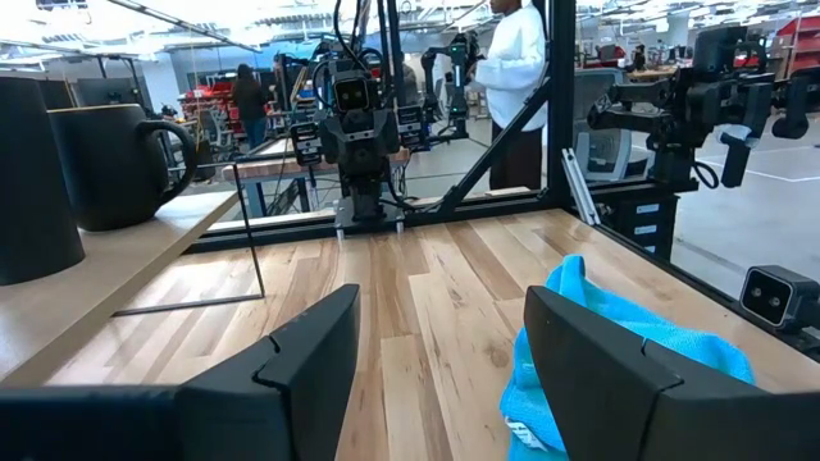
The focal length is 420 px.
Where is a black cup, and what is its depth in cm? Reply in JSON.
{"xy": [115, 168], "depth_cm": 37.0}
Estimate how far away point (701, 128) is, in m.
0.77
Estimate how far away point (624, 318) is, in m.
0.41
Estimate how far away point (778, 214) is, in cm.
268.1
